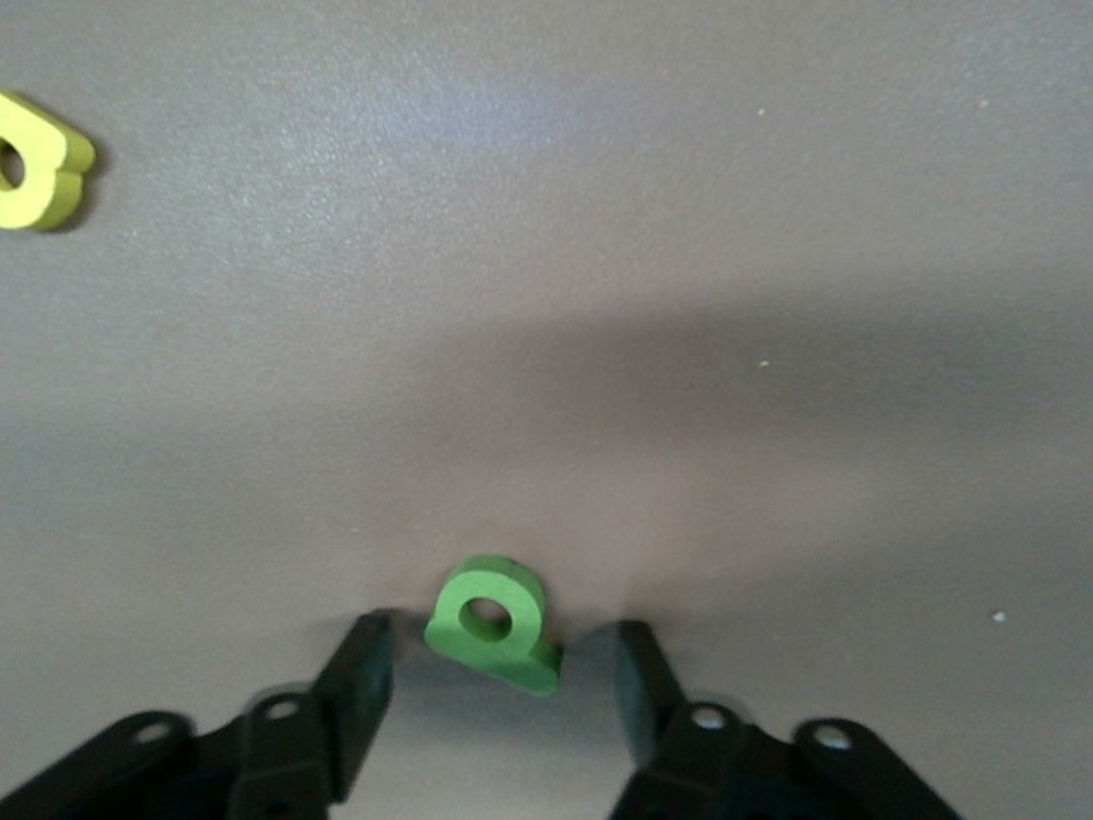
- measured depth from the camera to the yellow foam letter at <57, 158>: 0.130m
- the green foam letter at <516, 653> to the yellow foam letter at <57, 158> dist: 0.139m
